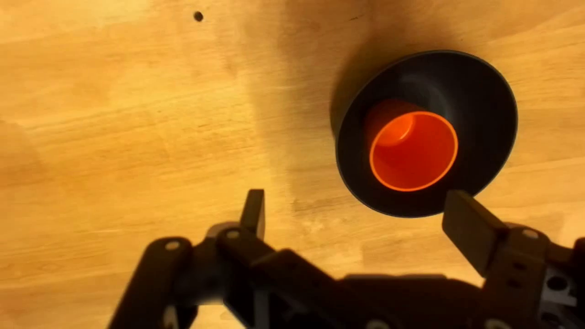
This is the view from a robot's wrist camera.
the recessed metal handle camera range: Not in this picture
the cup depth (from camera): 34.6 cm
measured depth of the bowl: 32.8 cm
